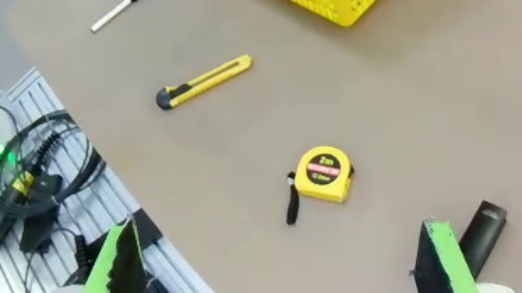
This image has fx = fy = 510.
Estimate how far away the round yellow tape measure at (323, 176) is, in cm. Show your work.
Real size: about 7.6 cm
Endpoints: (290, 191), (351, 164)
Apparent size = sqrt((351 - 290)^2 + (191 - 164)^2) = 67 px
Depth = focal length * real size / apparent size = 510 * 7.6 / 67 = 57.9 cm
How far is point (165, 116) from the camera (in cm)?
68.9
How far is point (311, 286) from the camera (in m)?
0.493
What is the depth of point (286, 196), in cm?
56.4
